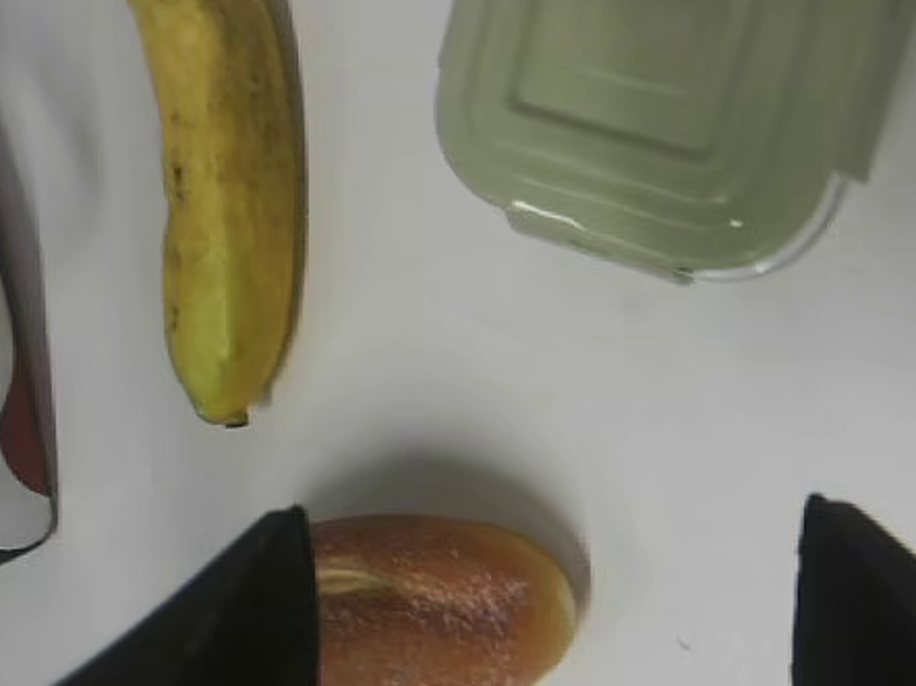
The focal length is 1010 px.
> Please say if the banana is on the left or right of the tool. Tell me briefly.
From what I can see, left.
